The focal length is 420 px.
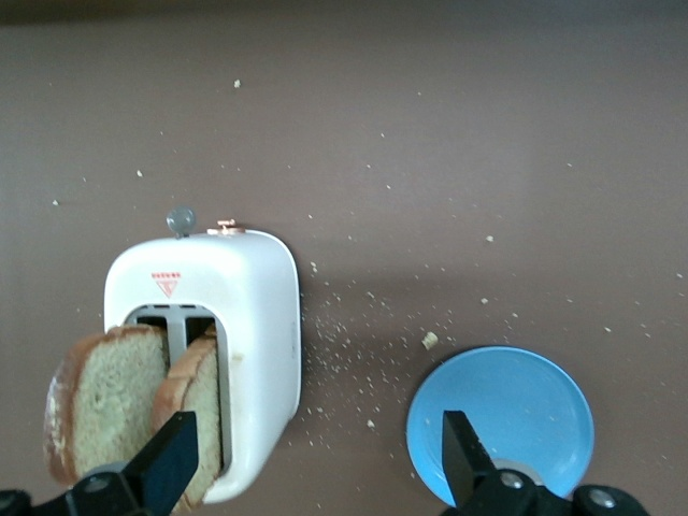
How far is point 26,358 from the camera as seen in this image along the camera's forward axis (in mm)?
529

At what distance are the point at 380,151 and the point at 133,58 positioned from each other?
30.4cm

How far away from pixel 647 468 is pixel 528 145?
1.266ft

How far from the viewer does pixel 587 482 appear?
1.558 feet

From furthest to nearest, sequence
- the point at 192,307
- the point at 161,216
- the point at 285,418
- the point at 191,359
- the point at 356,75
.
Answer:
the point at 161,216, the point at 356,75, the point at 285,418, the point at 192,307, the point at 191,359

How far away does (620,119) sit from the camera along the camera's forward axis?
0.43 meters

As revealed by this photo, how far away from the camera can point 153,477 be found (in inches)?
4.59

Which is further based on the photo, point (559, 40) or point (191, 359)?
point (559, 40)

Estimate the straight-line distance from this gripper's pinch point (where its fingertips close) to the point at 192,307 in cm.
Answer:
20.5

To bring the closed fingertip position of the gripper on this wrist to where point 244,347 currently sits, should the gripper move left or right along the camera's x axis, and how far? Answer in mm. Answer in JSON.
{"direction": "left", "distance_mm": 72}

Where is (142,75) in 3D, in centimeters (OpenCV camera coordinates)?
(-23.7, -21.6, 47.7)

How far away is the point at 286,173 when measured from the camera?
473mm

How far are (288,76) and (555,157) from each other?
30.3cm

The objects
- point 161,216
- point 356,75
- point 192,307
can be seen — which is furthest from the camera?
point 161,216

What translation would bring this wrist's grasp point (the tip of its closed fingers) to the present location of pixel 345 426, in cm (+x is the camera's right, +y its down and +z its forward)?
(0.8, 13.3, 33.2)

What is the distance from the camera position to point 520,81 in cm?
43.8

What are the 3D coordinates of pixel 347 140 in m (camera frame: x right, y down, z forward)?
(0.000, -0.136, 0.462)

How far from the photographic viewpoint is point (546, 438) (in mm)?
465

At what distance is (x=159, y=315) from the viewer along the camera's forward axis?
1.105 ft

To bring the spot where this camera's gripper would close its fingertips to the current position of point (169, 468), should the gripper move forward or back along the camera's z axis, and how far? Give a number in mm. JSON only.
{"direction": "back", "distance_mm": 38}

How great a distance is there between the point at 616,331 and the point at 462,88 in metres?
0.31

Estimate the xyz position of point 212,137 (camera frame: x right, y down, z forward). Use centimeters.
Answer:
(-15.5, -14.4, 47.7)

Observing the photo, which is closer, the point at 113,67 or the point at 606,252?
the point at 606,252

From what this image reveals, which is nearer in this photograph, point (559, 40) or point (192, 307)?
point (192, 307)

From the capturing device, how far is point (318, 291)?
0.48 m

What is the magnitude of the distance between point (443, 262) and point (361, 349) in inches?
5.40

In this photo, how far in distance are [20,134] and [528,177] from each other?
0.59 metres
